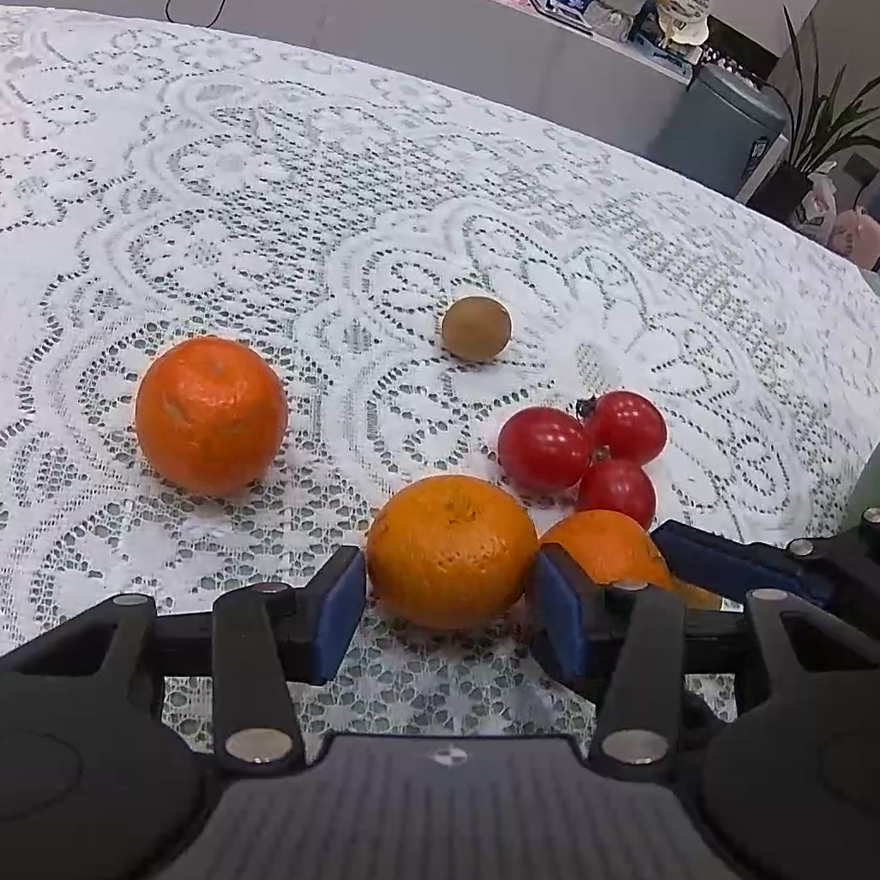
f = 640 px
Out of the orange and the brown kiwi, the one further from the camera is the brown kiwi.
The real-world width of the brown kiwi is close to 2.8 cm.
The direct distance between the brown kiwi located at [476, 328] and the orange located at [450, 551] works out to 12.1 cm.
